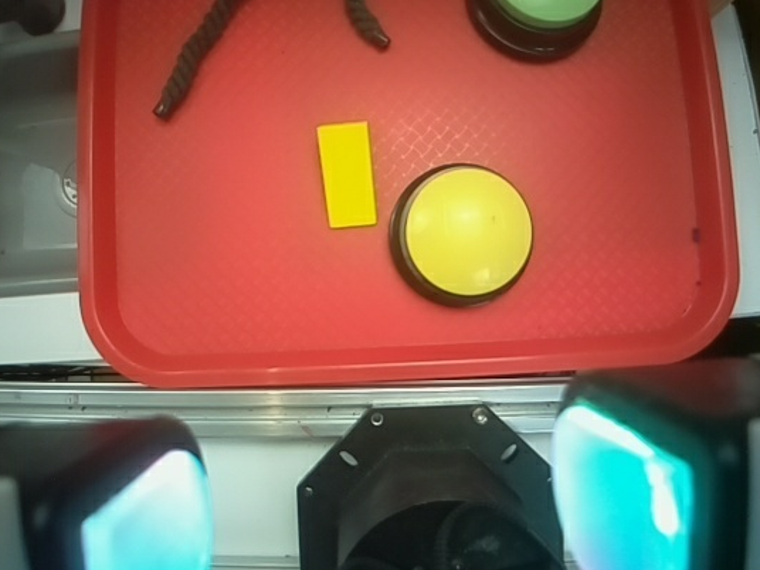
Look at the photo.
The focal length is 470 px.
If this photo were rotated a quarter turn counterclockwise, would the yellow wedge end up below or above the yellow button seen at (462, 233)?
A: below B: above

A: below

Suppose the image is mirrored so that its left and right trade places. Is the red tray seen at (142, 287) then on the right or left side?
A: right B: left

A: right

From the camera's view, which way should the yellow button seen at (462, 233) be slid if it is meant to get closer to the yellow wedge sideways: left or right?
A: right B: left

B: left

